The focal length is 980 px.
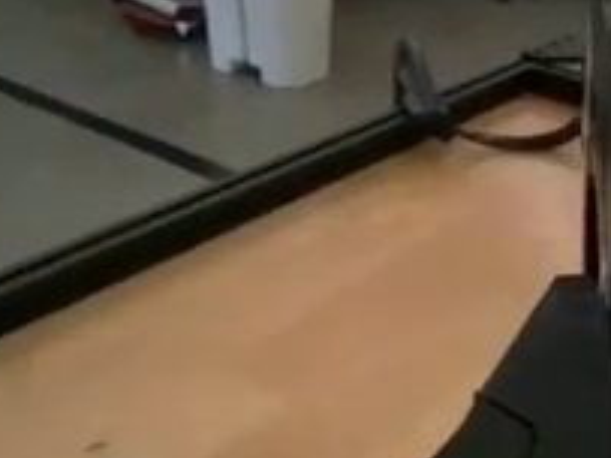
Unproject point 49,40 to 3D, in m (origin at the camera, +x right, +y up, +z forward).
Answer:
(-0.777, 0.598, 3.293)

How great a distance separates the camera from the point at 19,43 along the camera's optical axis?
3.266m

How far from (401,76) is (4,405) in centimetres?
33.3

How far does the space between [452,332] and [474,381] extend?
0.036m

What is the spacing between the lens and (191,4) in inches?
126.70

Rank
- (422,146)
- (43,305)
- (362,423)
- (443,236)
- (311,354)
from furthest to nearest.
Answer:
1. (422,146)
2. (443,236)
3. (43,305)
4. (311,354)
5. (362,423)

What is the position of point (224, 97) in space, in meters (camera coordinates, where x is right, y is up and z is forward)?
(-0.213, 0.368, 2.834)

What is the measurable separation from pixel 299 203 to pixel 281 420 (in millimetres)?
183

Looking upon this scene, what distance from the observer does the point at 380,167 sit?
590 mm

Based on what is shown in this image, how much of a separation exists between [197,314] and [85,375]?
0.056 meters

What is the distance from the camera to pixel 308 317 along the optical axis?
0.455 metres

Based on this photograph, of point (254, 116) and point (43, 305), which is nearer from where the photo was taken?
point (43, 305)

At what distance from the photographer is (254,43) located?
288.6cm

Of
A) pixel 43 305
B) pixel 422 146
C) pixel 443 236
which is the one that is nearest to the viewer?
pixel 43 305

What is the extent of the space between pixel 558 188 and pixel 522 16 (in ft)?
10.032

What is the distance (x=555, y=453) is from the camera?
0.218 ft

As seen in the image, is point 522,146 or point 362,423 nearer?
point 362,423

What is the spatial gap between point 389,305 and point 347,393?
0.213 feet

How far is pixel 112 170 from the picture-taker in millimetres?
2437

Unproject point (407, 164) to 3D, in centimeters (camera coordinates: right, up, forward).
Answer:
(6.3, 3.9, 59.2)

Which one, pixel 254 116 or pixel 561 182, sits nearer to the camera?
pixel 561 182

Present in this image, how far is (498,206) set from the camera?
54.0 cm

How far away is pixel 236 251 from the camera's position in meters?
0.511
